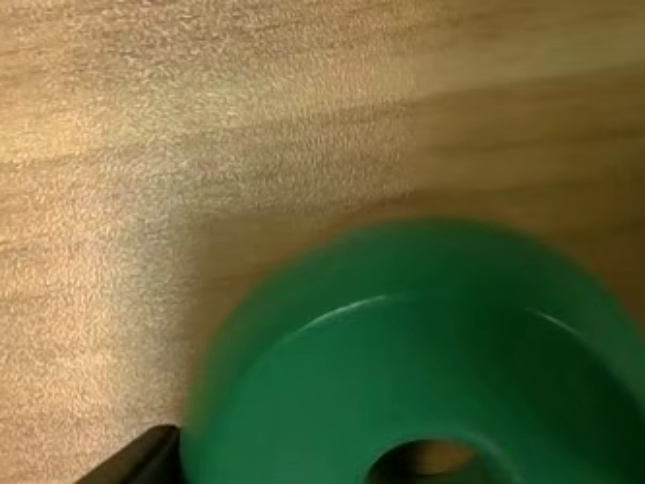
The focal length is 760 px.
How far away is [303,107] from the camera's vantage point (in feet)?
0.301

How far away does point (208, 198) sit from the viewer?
0.314 feet

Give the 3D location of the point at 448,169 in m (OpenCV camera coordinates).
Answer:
(0.016, -0.009, 0.092)

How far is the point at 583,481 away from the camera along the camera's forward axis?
0.077 metres

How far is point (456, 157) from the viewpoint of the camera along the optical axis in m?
0.092

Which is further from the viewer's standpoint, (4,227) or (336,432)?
(4,227)

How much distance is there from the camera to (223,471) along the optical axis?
3.19 inches

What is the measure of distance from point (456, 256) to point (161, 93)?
1.62 inches

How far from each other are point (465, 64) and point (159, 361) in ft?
0.178

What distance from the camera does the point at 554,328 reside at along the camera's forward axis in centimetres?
7.3

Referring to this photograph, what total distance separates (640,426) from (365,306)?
0.031 m

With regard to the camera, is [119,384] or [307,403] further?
[119,384]

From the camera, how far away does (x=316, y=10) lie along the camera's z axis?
0.088m

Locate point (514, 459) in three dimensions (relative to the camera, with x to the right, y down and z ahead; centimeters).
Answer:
(2.0, 2.2, 7.6)

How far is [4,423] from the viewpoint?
10.7cm

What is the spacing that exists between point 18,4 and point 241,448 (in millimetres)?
57

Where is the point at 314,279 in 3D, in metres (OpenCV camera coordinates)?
(-0.001, 0.004, 0.081)

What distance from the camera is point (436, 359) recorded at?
0.075 metres
